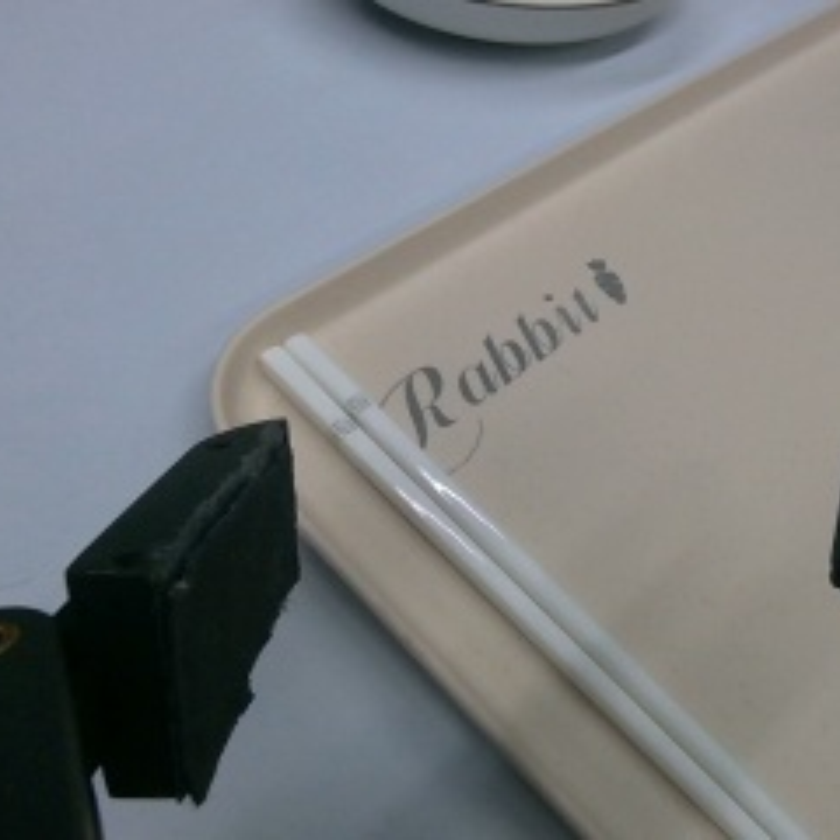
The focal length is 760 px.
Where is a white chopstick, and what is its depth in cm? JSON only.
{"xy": [390, 460], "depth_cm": 20.4}
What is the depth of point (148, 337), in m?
0.226
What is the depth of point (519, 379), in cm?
22.3
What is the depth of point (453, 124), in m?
0.300
